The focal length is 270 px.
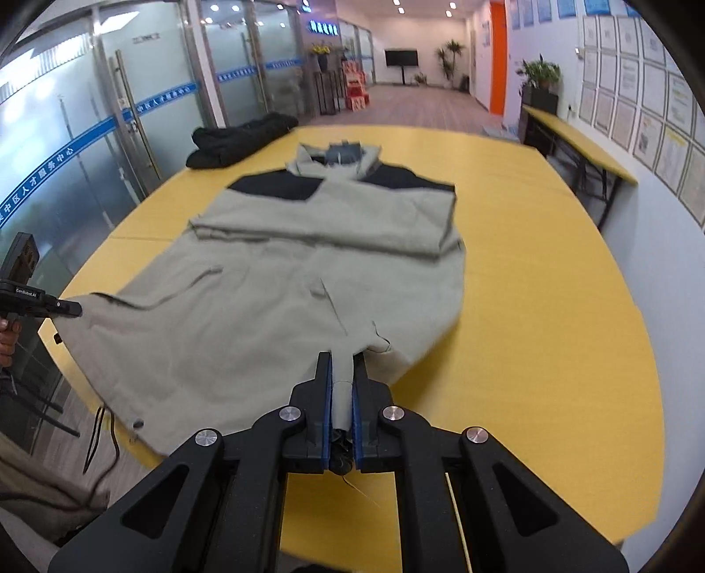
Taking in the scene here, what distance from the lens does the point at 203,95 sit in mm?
1815

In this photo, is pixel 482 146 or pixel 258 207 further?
pixel 482 146

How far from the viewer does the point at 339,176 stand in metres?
0.58

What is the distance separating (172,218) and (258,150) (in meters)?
0.43

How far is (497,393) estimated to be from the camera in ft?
0.83

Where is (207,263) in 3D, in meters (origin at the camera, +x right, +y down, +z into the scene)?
(-0.230, -0.048, 0.437)

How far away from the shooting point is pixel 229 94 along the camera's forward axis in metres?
2.15

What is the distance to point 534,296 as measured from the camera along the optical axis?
0.33m

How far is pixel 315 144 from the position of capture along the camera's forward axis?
0.83 meters

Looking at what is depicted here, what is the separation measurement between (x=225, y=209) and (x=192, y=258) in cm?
15.0

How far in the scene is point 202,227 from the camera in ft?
1.69

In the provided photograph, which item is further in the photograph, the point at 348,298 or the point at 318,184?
the point at 318,184

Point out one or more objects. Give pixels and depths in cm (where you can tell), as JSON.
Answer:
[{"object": "dark garment", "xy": [237, 138], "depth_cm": 80.1}, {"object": "jacket", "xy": [287, 282], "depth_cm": 37.4}, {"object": "side bench", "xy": [577, 132]}]

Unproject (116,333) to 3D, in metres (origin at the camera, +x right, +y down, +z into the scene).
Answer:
(-0.375, 0.070, 0.342)

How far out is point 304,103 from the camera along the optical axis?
3.55 metres

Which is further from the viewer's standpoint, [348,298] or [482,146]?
[482,146]

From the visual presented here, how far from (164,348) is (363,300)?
11.38 inches

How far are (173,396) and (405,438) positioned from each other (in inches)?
12.52
